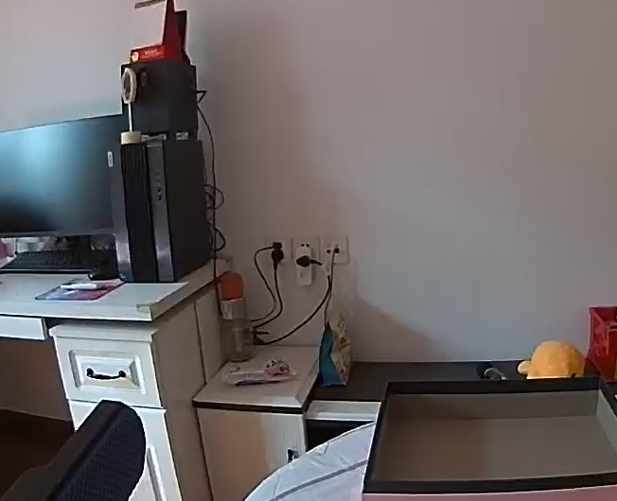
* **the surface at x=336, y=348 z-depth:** 5.3 feet
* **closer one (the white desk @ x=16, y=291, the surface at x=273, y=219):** the white desk @ x=16, y=291
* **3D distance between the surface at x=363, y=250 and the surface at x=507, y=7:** 2.8 feet
